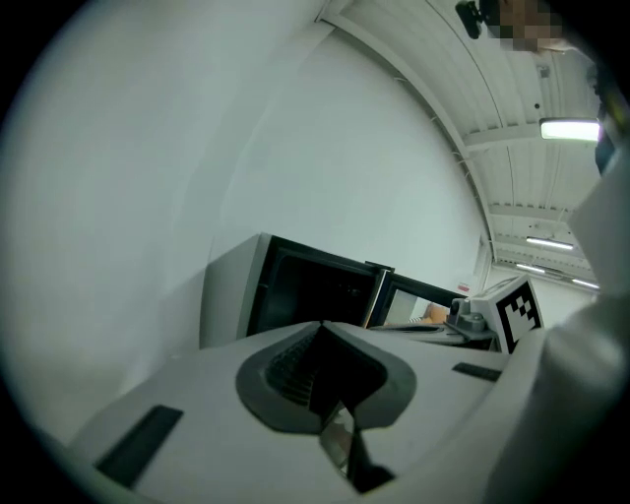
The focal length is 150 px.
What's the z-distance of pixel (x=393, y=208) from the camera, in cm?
92.8
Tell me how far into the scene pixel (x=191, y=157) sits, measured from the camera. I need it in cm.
38.0
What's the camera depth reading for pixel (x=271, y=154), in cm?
57.5
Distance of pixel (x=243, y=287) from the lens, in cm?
62.7
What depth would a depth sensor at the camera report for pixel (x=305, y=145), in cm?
63.0
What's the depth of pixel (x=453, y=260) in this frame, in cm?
158.7
